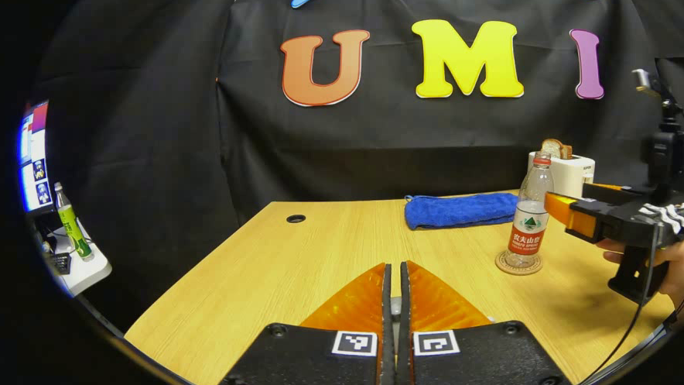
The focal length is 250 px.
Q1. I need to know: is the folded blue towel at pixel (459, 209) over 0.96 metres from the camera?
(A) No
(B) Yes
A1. (A)

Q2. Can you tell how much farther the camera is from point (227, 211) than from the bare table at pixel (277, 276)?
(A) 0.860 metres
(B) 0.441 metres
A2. (B)

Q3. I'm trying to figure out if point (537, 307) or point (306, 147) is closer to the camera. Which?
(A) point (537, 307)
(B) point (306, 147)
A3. (A)

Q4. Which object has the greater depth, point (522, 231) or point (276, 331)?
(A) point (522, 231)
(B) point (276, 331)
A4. (A)

